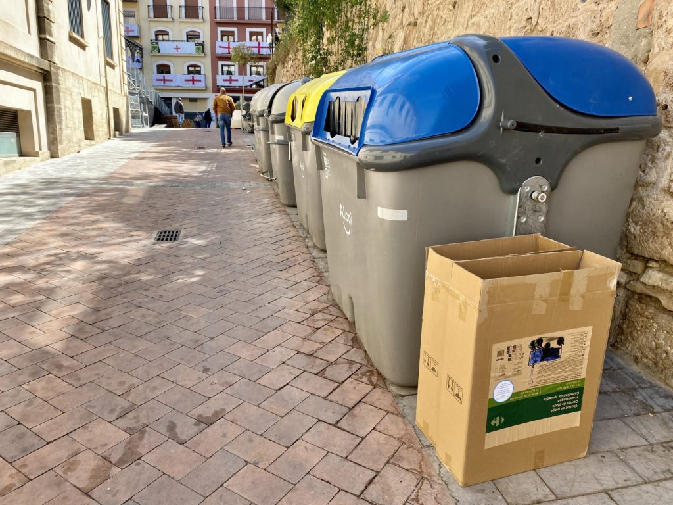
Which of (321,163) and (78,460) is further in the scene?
(321,163)

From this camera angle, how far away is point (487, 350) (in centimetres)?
198

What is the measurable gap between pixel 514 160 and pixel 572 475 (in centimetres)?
143

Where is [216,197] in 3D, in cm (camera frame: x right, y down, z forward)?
(-193, -88, 821)

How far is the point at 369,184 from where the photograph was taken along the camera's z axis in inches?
101

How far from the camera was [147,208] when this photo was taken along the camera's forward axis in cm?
730

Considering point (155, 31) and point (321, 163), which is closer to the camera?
point (321, 163)

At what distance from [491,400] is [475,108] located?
130cm

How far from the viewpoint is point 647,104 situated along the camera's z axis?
2.63 meters

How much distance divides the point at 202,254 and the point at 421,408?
137 inches

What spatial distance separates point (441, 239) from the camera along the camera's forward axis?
2.47 m

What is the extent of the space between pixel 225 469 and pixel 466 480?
3.41ft

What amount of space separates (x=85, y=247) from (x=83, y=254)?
26 centimetres

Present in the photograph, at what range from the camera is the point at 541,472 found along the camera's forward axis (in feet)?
7.23

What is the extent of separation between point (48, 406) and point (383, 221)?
2012mm

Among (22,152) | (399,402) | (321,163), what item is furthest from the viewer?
(22,152)

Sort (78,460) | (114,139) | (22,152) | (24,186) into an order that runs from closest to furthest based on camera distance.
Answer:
(78,460)
(24,186)
(22,152)
(114,139)

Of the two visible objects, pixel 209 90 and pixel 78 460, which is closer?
pixel 78 460

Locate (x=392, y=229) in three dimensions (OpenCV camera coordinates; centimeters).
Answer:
(27, -11, 242)

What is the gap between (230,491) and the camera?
213 centimetres

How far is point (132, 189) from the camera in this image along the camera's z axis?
28.2 feet

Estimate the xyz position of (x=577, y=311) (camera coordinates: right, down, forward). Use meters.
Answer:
(0.97, 0.24, 2.06)

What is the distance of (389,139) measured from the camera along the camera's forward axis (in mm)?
2334
